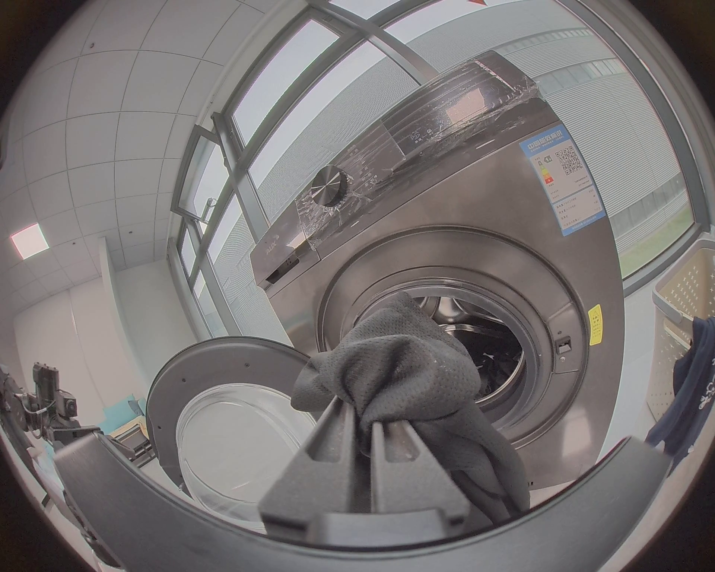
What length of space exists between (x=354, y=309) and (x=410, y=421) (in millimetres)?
255

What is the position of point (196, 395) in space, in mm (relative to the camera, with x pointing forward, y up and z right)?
(256, -199, -292)

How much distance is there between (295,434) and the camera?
26.0 cm

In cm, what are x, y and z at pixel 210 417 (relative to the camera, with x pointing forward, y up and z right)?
(25.1, -23.6, -26.5)

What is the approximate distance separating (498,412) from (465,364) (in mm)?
329

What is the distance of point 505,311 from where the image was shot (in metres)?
0.197

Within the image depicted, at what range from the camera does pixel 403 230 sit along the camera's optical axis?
0.760 feet

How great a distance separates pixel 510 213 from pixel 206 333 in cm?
406.0

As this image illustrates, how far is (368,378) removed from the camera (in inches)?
2.87

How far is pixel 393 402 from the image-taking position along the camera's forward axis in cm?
6.7

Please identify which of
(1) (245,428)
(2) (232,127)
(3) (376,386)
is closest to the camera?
(3) (376,386)

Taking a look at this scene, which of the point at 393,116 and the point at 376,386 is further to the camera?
the point at 393,116

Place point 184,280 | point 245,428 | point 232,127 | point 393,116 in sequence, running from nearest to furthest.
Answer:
point 393,116 → point 245,428 → point 232,127 → point 184,280

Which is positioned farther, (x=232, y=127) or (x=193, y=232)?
(x=193, y=232)

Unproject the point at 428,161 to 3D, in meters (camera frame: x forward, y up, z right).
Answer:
(0.187, 0.139, 0.079)

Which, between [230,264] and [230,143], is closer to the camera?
[230,143]

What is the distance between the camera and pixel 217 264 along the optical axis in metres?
2.206

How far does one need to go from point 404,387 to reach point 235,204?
216.4 cm

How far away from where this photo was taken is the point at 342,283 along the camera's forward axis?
314 millimetres

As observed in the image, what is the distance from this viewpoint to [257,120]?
4.061ft

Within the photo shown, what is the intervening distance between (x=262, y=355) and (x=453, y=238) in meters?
0.353

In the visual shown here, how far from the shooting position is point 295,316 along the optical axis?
0.394m

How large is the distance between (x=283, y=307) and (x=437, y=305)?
0.398 m
